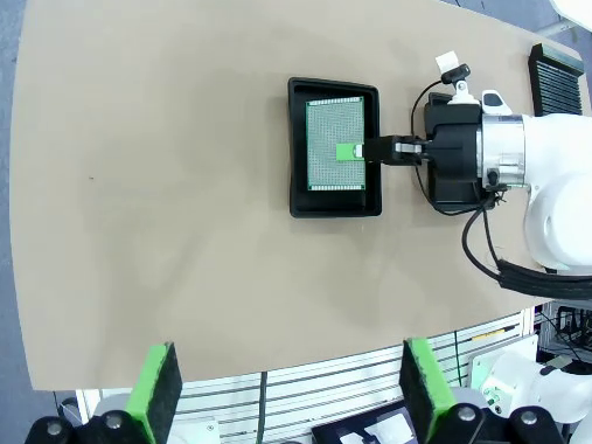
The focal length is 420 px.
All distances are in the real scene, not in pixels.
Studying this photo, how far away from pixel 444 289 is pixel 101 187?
55.3 centimetres

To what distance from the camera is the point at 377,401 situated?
0.795 metres

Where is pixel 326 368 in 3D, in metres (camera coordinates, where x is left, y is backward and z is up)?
(-0.057, -0.753, -0.273)

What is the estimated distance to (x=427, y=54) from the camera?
2.167 feet

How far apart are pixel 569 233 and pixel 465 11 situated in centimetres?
53.0

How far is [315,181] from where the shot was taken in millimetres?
552

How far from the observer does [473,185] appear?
2.265 ft

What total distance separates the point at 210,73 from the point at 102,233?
25.2 centimetres

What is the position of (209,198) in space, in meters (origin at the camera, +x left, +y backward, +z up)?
(0.111, -0.535, 0.031)

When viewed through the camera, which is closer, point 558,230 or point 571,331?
point 558,230

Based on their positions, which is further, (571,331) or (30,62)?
(571,331)

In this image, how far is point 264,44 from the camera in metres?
0.557

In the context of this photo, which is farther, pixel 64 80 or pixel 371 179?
pixel 371 179

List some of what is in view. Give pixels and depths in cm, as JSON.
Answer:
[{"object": "BCB", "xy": [335, 144], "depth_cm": 53.5}]

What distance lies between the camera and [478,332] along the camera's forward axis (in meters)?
0.878

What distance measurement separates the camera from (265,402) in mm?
662

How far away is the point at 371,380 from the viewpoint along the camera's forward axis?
0.787m

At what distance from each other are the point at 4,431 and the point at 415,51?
1723 mm
